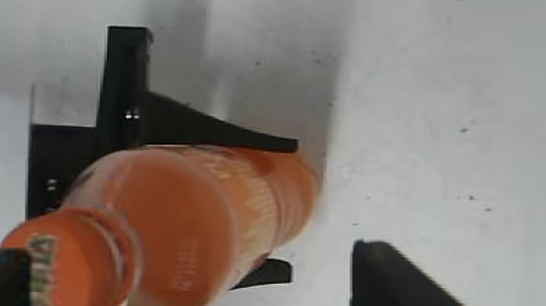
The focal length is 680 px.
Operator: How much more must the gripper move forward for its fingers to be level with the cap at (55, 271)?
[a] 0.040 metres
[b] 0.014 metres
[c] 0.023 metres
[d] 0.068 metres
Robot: a
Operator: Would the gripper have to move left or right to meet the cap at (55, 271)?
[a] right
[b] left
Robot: b
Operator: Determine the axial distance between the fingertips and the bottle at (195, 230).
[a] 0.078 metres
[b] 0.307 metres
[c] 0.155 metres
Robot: a
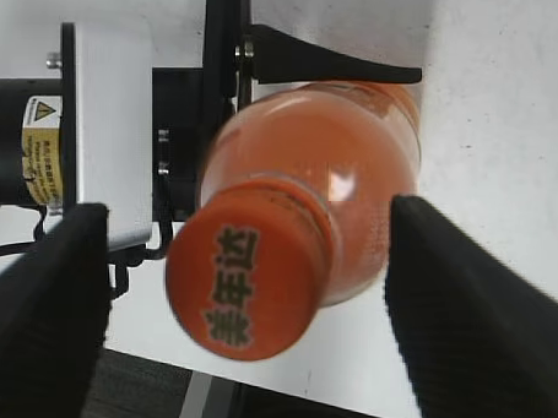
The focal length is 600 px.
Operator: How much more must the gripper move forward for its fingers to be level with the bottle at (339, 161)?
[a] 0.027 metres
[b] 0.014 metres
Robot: a
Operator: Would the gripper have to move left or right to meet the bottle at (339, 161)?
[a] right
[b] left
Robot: a
